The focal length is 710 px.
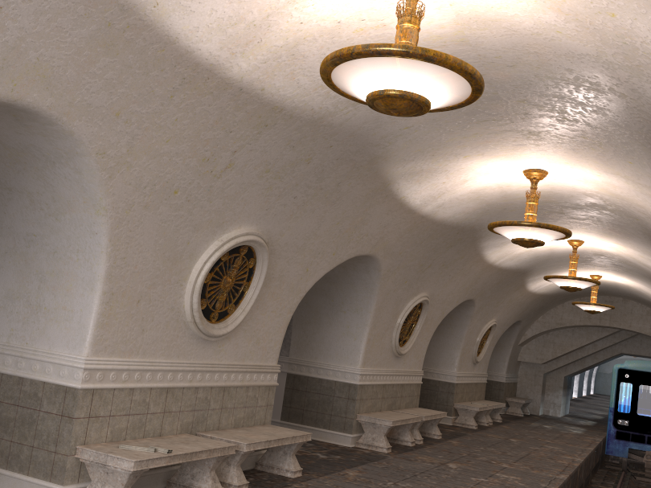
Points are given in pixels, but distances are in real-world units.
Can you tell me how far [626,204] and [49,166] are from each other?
6.96 m

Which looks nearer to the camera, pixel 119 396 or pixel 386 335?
pixel 119 396

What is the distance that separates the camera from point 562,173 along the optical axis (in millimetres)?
8621

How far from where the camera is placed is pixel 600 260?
14822mm

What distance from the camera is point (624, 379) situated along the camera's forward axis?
17.3 m

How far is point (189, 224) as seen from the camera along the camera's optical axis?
652cm

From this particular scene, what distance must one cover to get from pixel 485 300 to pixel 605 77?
11.2 metres

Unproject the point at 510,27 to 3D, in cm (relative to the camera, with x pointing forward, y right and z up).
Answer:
(504, 131, 153)

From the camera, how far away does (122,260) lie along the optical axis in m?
6.02

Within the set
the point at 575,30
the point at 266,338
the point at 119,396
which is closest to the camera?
the point at 575,30

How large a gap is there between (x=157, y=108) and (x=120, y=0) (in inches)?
41.9

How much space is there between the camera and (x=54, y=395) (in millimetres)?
5960

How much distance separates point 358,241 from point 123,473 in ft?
15.0

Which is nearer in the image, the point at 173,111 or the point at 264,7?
the point at 264,7

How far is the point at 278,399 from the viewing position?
1175 centimetres

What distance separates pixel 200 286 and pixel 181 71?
2408 mm

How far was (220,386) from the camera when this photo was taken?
7674 millimetres

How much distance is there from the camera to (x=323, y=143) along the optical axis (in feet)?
22.7

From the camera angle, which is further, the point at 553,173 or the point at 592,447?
the point at 592,447

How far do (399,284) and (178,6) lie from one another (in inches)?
294

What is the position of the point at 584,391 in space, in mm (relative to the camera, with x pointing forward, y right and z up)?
(47984, 17686, -10090)

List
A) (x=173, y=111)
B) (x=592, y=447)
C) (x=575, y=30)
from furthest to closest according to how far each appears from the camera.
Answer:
(x=592, y=447) > (x=173, y=111) > (x=575, y=30)

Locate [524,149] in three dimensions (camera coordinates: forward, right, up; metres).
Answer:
(7.94, 2.22, 1.05)
